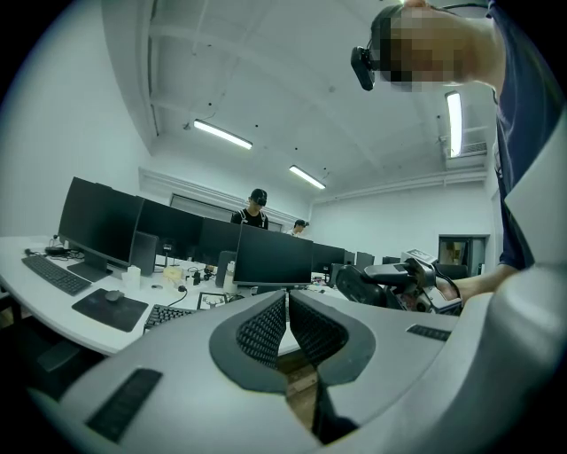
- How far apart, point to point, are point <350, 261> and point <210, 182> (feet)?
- 11.9 ft.
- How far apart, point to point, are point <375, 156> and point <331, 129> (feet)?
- 4.1 ft.
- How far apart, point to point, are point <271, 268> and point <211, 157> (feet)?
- 12.0 ft.
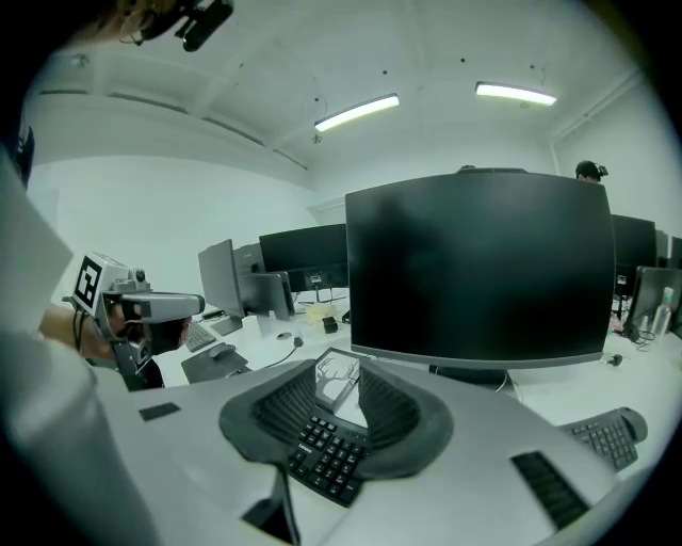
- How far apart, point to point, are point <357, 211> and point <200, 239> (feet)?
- 7.1 ft.
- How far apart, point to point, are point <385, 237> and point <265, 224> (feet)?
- 8.7 ft.
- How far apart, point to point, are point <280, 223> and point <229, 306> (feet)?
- 7.9 ft.
